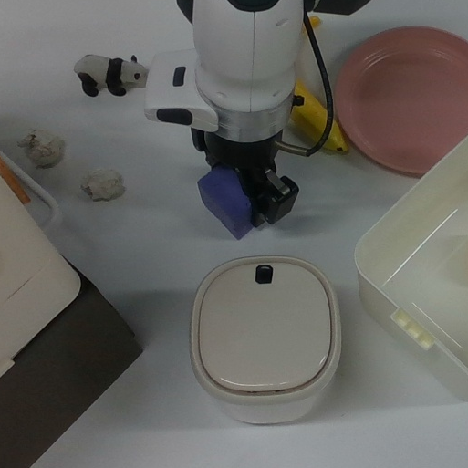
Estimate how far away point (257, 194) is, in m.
0.825
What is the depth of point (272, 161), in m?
0.786
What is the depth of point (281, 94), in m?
0.685
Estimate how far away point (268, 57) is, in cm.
62.8
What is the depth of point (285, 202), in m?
0.809
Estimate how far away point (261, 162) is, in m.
0.772
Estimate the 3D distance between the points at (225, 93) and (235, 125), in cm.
3.9
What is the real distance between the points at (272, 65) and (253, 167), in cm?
15.7
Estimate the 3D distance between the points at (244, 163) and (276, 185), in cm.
4.4
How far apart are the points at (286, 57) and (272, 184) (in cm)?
18.2
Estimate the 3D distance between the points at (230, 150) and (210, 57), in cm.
13.0
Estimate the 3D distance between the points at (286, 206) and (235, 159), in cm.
8.3
